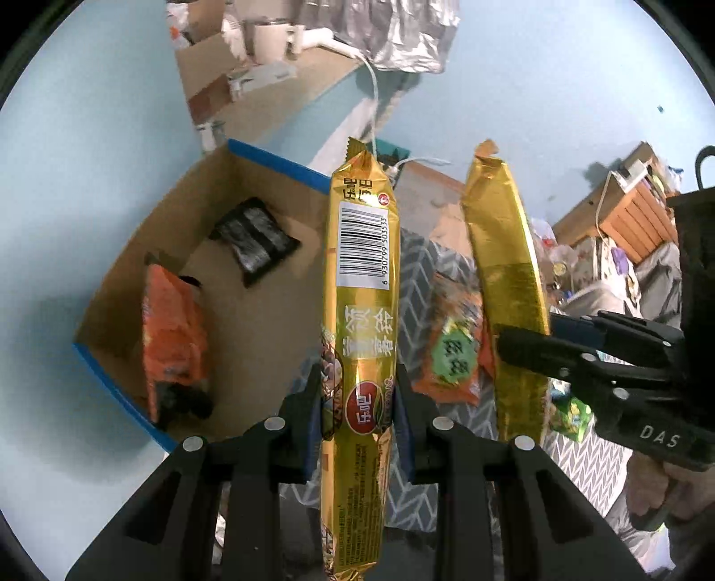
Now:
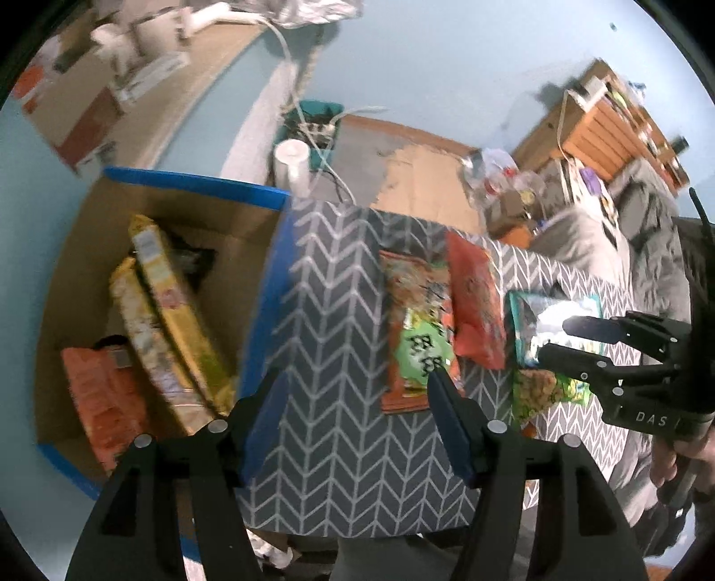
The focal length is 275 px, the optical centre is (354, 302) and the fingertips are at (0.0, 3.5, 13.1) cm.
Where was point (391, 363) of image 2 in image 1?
[425, 361]
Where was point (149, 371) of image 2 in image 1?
[222, 316]
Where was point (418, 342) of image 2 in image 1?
[451, 346]
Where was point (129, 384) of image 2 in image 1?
[202, 318]
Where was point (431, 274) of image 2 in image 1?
[470, 297]
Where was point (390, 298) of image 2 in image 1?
[434, 310]
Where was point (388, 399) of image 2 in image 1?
[417, 389]
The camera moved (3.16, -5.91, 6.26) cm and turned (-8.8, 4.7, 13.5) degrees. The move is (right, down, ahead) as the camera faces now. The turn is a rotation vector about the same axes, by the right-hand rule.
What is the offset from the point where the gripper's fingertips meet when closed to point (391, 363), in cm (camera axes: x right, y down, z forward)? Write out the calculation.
Same point in image 1: (425, 361)
Lens distortion: small
With the camera's turn undone = (425, 361) rotated by (8.8, -4.7, -13.5) degrees = (407, 303)
Parallax in y = 303 - 363 = -60 px
Pixels from centre = 303 - 302 = 1 px
Depth = (focal length × move down - pixels from centre × move ahead) / parallax = (275 × (-5.91) - 1 × 6.26) / (-60) = (-1625.25 - 6.26) / (-60) = -1631.51 / (-60) = 27.2 cm
Right of the camera ≈ 3.8 cm
Down from the camera ≈ 6.3 cm
From the fingertips = (right, down, depth) - fingertips = (3.8, 6.3, 27.2) - (0.0, 3.5, 13.1) = (3.8, 2.8, 14.1) cm
If I closed now, would that point be between the fingertips? no
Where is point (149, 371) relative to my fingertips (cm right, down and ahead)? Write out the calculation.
Same point in image 1: (222, 316)
Lens distortion: too large to triangulate
Depth by eye ≈ 20.8 cm
Right of the camera ≈ -20.2 cm
Down from the camera ≈ 6.8 cm
From the fingertips = (right, down, depth) - fingertips = (-20.2, 6.8, 20.8) - (0.0, 3.5, 13.1) = (-20.2, 3.3, 7.7) cm
If I closed now, would that point be between the fingertips? no
